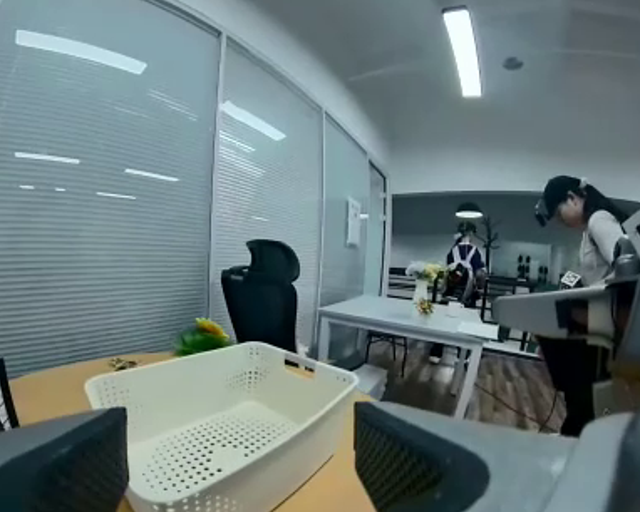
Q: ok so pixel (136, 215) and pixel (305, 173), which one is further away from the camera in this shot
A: pixel (305, 173)
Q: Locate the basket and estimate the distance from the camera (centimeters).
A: (227, 439), 34.1 cm
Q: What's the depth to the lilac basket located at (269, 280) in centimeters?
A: Can't see any lilac basket
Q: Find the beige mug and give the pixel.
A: Beige mug not found
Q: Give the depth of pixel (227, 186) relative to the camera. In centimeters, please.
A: 119.1
